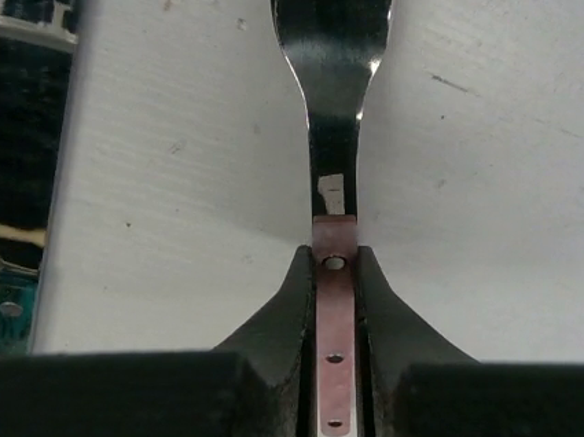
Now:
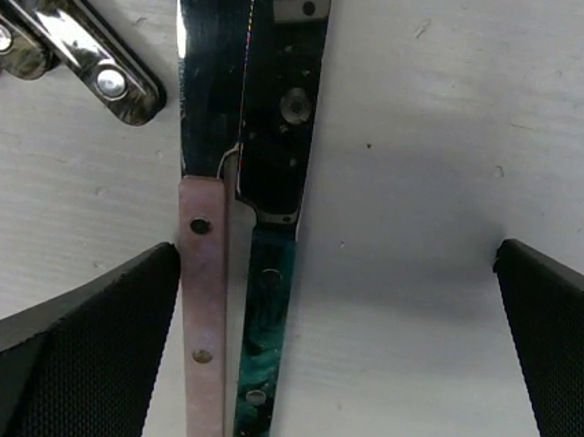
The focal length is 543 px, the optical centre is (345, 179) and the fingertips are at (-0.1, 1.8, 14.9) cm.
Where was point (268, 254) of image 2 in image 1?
[8, 292]
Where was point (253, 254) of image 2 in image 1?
out of view
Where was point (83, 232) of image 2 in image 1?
out of view
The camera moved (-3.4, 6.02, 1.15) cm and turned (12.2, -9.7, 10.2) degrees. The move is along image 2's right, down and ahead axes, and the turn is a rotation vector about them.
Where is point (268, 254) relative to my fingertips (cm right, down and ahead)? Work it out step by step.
Match in image 1: (8, 292)
Lens distortion: small
Without the rotation = (8, 292) rotated by (-12.2, 9.7, -10.2) degrees = (138, 456)
Disparity in y = 456 − 254 = 202 px
Pixels from centre = 456 − 179 = 277 px
Depth = (focal length × move down − pixels from centre × move ahead) / disparity = (543 × 6.02 − 277 × 1.15) / 202 = (3268.86 − 318.55) / 202 = 2950.31 / 202 = 14.6 cm
Right of the camera = (x − centre x) × depth / focal length = (268 − 345) × 14.6 / 543 = -2.1 cm
Down from the camera = (y − centre y) × depth / focal length = (254 − 179) × 14.6 / 543 = 2.0 cm
From the fingertips = (right, down, depth) − fingertips = (-2.1, 2.0, 14.6) − (-0.1, 1.8, 14.9) = (-2.0, 0.2, -0.3) cm
Between the fingers? yes
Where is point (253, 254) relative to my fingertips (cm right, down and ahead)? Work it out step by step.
Match in image 1: out of view, so can't triangulate
Depth by eye ≈ 14.4 cm
Right of the camera = (x − centre x) × depth / focal length = (253 − 345) × 14.4 / 543 = -2.4 cm
Down from the camera = (y − centre y) × depth / focal length = (254 − 179) × 14.4 / 543 = 2.0 cm
From the fingertips = (right, down, depth) − fingertips = (-2.4, 2.0, 14.4) − (-0.1, 1.8, 14.9) = (-2.3, 0.2, -0.5) cm
Between the fingers? maybe
